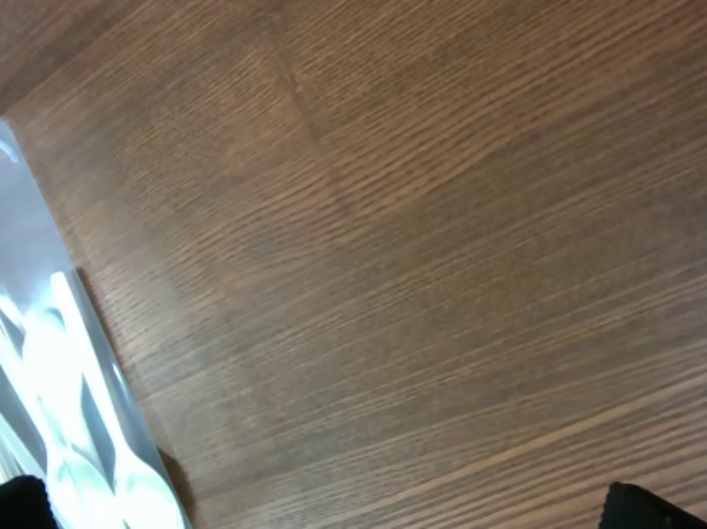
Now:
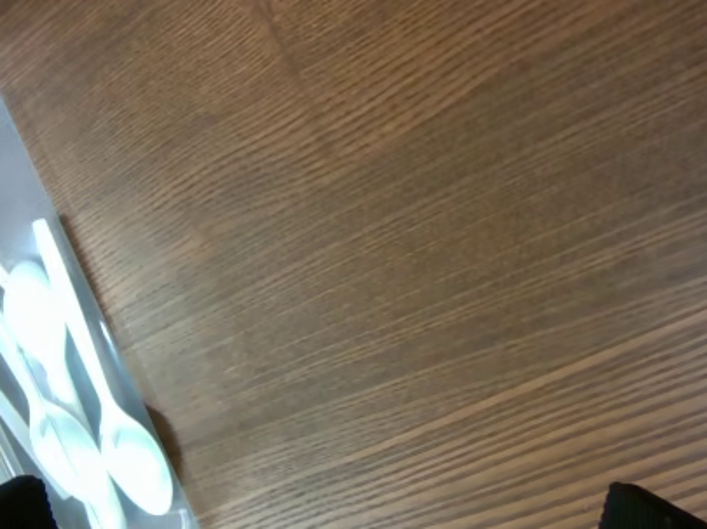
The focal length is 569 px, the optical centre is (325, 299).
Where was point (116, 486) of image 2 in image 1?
out of view
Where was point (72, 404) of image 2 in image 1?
[87, 449]
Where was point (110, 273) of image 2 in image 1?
[134, 323]
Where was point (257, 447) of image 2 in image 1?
[273, 497]
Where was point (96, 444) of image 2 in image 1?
[111, 488]
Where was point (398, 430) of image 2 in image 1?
[413, 482]
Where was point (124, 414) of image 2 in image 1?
[139, 460]
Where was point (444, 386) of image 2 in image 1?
[458, 440]
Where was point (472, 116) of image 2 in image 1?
[484, 181]
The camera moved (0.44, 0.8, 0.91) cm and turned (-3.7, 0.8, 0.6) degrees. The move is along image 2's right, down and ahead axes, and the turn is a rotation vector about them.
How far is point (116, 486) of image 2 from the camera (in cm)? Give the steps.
In image 1: out of view, so can't triangulate
Depth by eye ≈ 31.1 cm
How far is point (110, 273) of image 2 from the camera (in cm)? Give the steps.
In image 1: (134, 323)
Lens distortion: small
Without the rotation = (134, 323) rotated by (3.7, -0.8, -0.6) degrees = (125, 288)
Parallax in x = 125 - 110 = 15 px
Pixels from centre = 125 - 325 = -200 px
Depth = (focal length * move right - pixels from centre * move ahead) / parallax = (569 * 0.44 - (-200) * 0.91) / 15 = (250.36 - (-182)) / 15 = 432.36 / 15 = 28.8 cm
